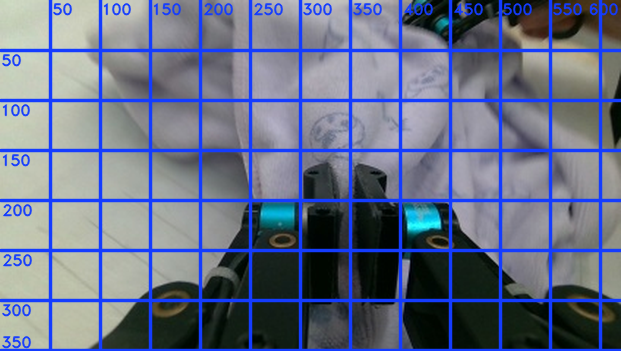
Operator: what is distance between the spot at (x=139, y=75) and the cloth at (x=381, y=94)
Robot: around 12.2 centimetres
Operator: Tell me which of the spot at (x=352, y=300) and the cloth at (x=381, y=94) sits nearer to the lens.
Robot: the spot at (x=352, y=300)
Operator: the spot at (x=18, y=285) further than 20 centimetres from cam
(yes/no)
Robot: no
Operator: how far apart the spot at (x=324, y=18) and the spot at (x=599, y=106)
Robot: around 26.4 centimetres
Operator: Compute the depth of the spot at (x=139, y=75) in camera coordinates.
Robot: around 16.1 centimetres
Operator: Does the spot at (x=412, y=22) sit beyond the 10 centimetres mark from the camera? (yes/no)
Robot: yes
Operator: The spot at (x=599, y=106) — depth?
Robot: around 26.8 centimetres
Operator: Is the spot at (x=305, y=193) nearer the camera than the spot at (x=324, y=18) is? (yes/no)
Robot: yes
